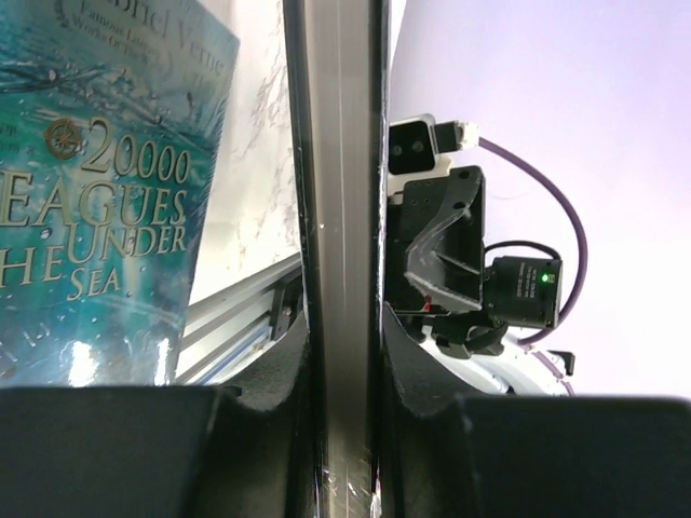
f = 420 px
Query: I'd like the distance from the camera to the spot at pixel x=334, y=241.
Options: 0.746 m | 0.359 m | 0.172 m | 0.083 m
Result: 0.083 m
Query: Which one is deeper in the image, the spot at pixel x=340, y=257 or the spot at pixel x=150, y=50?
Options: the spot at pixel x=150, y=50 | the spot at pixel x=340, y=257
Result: the spot at pixel x=150, y=50
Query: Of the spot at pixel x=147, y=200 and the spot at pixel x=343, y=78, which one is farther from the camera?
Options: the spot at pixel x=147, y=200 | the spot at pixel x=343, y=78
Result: the spot at pixel x=147, y=200
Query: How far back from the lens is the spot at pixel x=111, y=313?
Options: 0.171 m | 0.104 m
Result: 0.171 m
